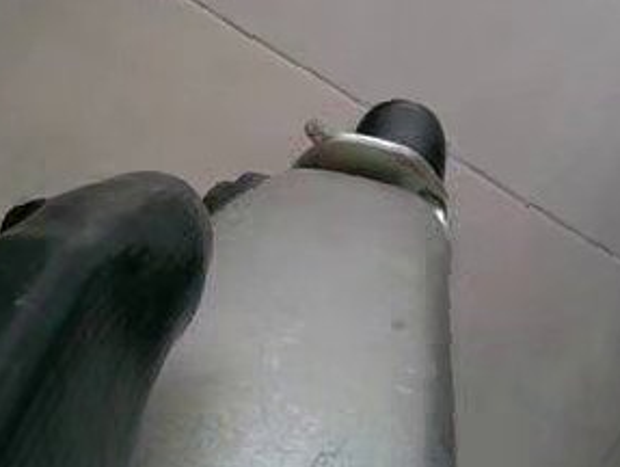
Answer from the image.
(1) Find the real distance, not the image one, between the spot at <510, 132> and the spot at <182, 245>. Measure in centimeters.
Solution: Estimated: 56.1 centimeters.
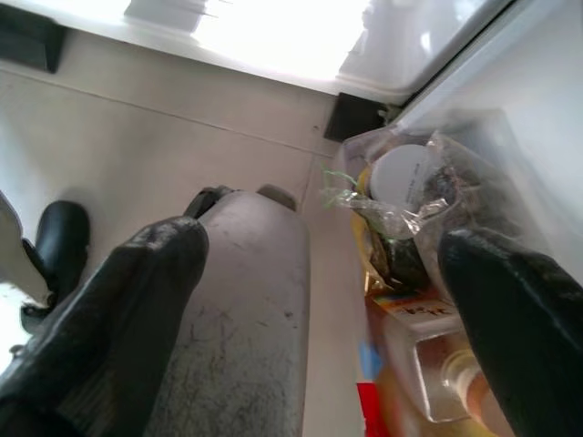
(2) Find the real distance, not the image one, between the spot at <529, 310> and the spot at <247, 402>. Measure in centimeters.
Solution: Estimated: 6.7 centimeters.
